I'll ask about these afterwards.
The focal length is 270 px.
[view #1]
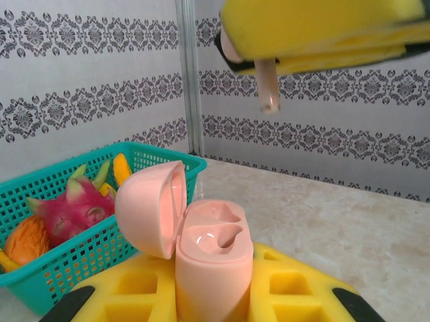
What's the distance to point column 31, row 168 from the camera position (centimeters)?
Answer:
48.9
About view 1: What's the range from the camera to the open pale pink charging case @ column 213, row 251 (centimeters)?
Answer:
6.7
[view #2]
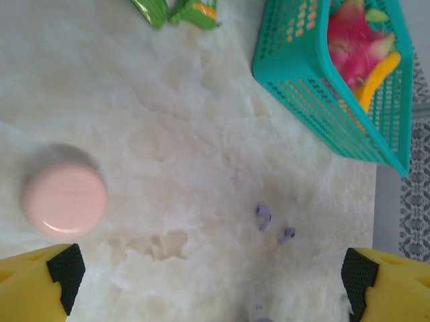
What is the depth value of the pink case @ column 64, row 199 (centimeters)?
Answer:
15.9
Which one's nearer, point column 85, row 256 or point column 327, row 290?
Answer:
point column 85, row 256
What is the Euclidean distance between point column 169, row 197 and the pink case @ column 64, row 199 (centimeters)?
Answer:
9.4
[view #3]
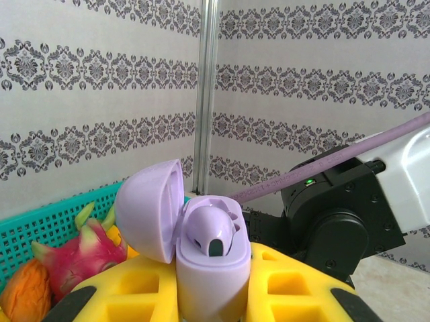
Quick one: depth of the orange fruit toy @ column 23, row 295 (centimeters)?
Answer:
32.8
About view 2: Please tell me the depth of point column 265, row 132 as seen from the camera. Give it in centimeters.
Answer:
34.0
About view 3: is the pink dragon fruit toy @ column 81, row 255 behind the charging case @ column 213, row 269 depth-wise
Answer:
Yes.
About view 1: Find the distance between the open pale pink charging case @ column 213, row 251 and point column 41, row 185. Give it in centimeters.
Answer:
52.3
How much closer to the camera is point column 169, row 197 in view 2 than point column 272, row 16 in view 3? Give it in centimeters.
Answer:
40.0
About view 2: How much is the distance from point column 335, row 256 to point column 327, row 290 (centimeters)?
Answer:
6.2
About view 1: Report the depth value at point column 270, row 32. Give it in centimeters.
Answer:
6.3
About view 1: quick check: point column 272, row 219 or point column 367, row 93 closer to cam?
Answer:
point column 272, row 219
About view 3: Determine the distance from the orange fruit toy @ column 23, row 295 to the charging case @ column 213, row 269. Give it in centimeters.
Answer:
38.2
